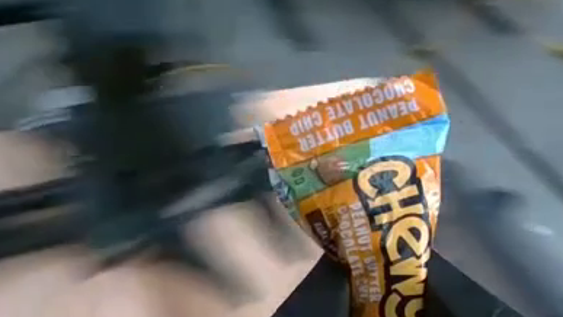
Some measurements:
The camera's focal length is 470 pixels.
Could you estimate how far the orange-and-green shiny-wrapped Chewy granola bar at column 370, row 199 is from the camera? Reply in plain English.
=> Close to 8.2cm.
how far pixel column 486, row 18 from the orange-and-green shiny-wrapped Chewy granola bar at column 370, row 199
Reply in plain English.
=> About 329.0cm.
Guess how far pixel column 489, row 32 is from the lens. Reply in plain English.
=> Maybe 281.8cm.
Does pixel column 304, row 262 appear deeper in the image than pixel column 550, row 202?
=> No.
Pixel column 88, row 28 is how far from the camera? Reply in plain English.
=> I'd estimate 29.8cm.
